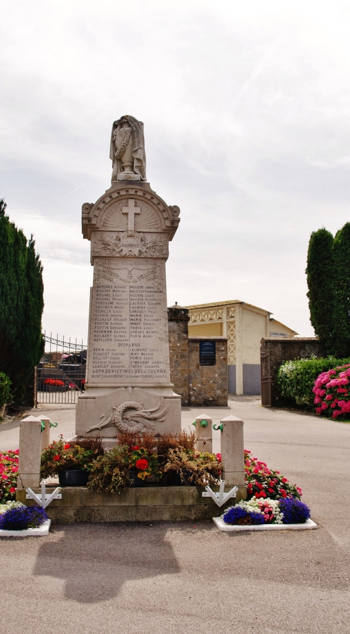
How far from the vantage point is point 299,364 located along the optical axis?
16.5 m

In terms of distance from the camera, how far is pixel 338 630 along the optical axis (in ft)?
9.06

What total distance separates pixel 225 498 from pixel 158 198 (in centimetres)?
377

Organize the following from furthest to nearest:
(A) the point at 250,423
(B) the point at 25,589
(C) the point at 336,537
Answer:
(A) the point at 250,423, (C) the point at 336,537, (B) the point at 25,589

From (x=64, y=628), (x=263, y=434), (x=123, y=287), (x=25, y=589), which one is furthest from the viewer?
(x=263, y=434)

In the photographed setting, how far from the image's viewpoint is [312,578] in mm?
3462

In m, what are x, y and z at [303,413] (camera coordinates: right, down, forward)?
(4.11, 3.08, 15.94)

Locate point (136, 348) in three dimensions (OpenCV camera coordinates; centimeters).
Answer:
(-47, 39, 615)

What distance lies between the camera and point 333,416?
46.6 ft

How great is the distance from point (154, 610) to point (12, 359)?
13.3 metres

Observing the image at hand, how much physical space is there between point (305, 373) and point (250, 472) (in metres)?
11.4

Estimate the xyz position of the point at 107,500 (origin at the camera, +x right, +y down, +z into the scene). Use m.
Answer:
(-0.64, 1.73, 4.71)

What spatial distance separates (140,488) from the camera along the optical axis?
15.6 ft

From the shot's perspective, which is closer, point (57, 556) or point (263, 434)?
point (57, 556)

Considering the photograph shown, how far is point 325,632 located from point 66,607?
1.49m

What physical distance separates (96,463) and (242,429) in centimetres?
145

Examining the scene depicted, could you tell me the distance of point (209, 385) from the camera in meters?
18.1

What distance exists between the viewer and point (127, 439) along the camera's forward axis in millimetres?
5289

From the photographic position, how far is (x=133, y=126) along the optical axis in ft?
22.4

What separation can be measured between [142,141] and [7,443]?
246 inches

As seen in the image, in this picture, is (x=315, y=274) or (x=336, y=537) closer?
(x=336, y=537)

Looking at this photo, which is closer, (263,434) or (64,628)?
(64,628)

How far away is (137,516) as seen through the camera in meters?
4.69
